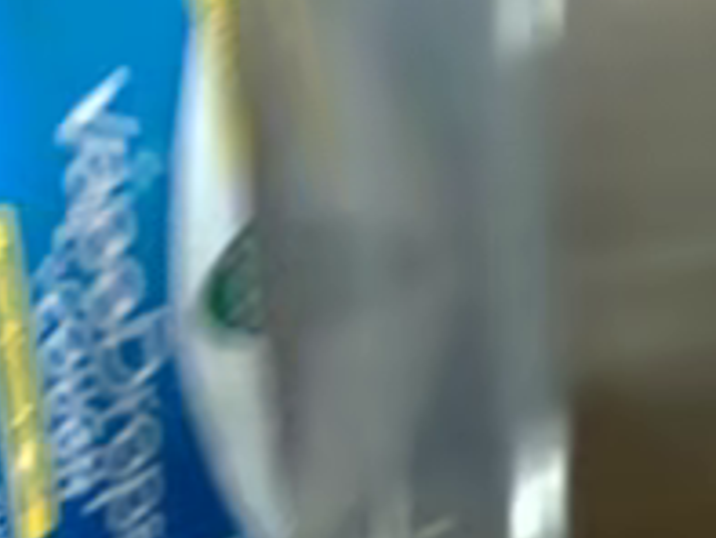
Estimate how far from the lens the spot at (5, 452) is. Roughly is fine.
Around 16 cm.
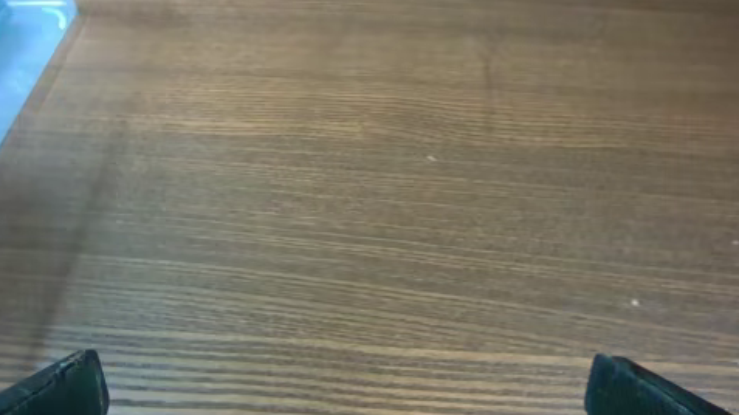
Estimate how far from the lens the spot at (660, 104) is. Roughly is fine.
Around 30 cm.
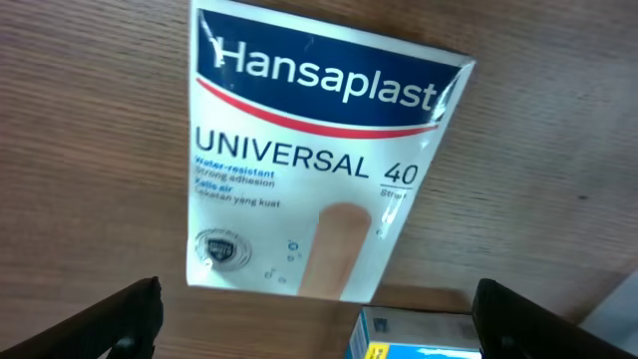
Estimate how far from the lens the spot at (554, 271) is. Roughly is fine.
Around 20 cm.
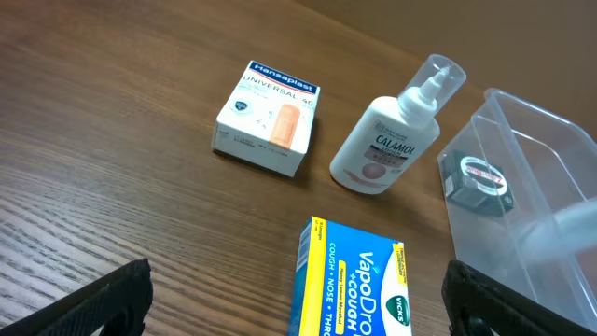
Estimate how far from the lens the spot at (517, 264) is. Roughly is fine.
Around 22 cm.
